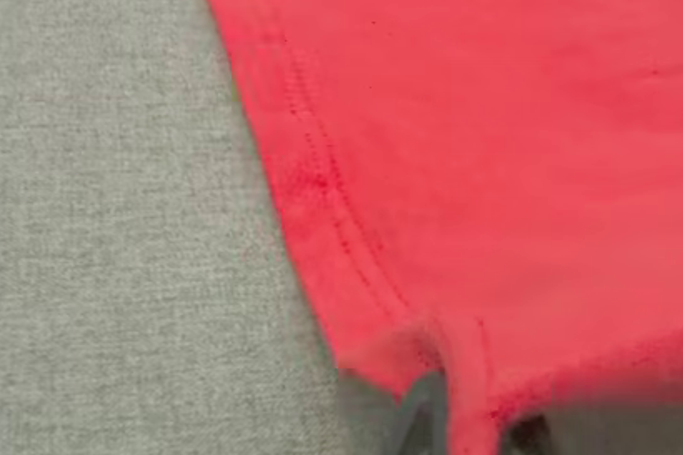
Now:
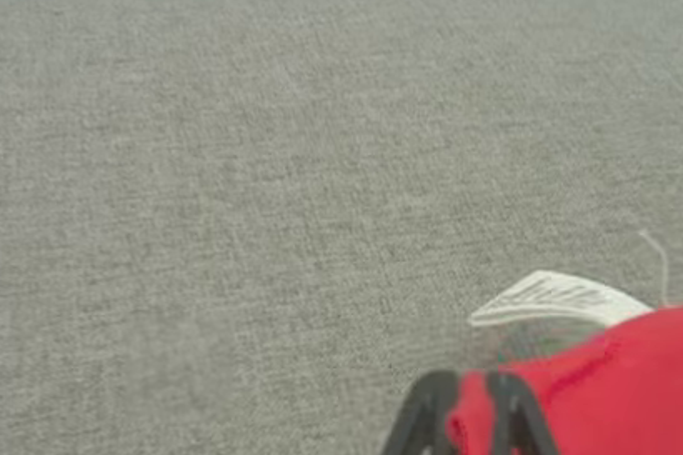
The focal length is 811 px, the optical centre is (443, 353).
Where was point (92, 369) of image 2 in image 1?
out of view
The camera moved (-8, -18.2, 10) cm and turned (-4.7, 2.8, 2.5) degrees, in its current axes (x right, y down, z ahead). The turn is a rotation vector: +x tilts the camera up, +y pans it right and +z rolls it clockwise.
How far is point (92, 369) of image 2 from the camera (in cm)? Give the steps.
Match in image 1: out of view, so can't triangulate
Estimated depth ~ 16.0 cm
